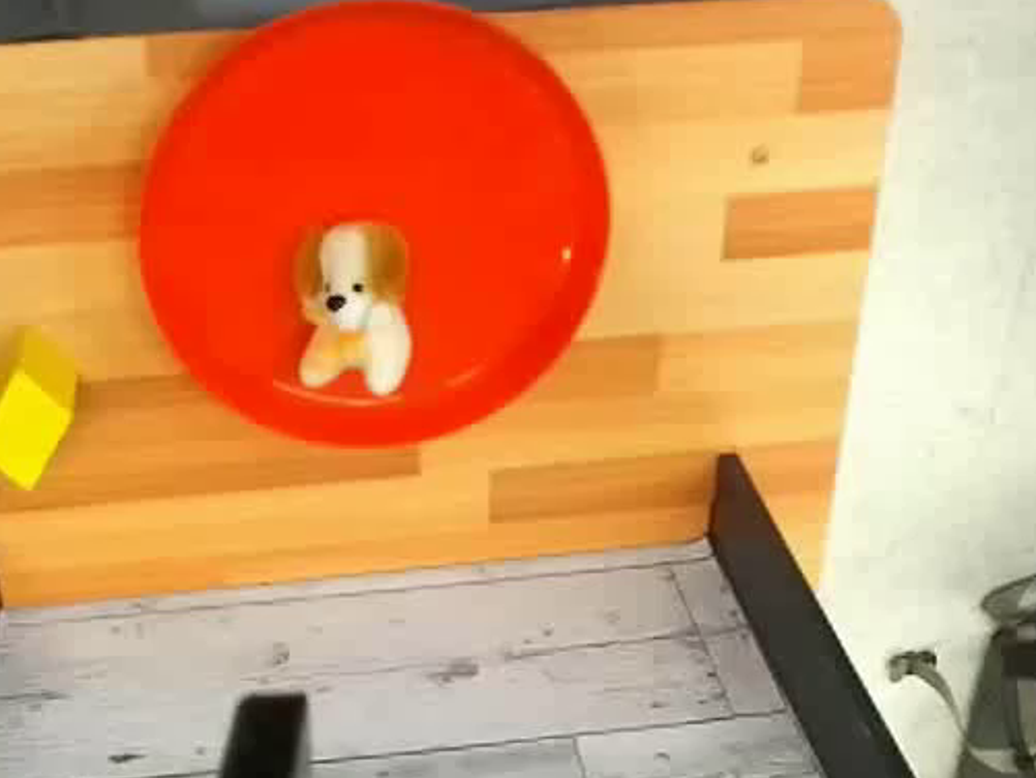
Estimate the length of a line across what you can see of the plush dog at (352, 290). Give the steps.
Real size ≈ 5.3 cm
Opposite edges: (349, 224), (356, 366)
Size in pixels = √((356 - 349)² + (366 - 224)²) = 142 px
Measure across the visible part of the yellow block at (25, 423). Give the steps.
Real size ≈ 5.6 cm
Opposite edges: (2, 473), (60, 348)
Size in pixels = √((60 - 2)² + (473 - 348)²) = 138 px
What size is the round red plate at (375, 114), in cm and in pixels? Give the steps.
Real size ≈ 18.1 cm
Opposite edges: (141, 222), (608, 222)
Size in pixels = 608 - 141 = 467 px
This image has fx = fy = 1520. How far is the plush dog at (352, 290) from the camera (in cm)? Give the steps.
Distance = focal length × real size / size in pixels = 1520 × 5.3 / 142 = 56.7 cm
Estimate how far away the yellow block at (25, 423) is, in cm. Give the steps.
Distance = focal length × real size / size in pixels = 1520 × 5.6 / 138 = 61.7 cm
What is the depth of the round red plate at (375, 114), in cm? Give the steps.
Distance = focal length × real size / size in pixels = 1520 × 18.1 / 467 = 58.9 cm
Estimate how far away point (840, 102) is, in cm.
59.0
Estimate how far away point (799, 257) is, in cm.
62.4
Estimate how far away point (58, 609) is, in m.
0.68
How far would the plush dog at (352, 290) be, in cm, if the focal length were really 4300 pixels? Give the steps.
Distance = focal length × real size / size in pixels = 4300 × 5.3 / 142 = 160.5 cm
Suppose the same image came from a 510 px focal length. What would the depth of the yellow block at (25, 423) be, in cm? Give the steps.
Distance = focal length × real size / size in pixels = 510 × 5.6 / 138 = 20.7 cm
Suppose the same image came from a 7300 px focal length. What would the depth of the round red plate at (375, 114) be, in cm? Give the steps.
Distance = focal length × real size / size in pixels = 7300 × 18.1 / 467 = 282.9 cm
